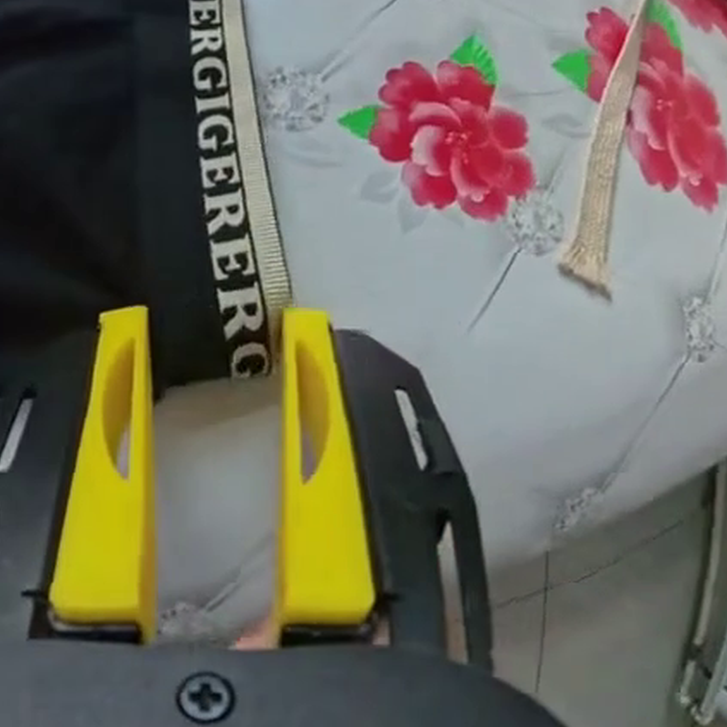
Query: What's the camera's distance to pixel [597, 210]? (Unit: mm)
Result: Approximately 249mm
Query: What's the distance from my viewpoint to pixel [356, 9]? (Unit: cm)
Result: Approximately 21.5cm
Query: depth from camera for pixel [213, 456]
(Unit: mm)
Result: Approximately 193mm
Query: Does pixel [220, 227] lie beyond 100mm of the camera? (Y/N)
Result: Y
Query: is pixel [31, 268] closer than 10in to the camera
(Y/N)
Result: Y
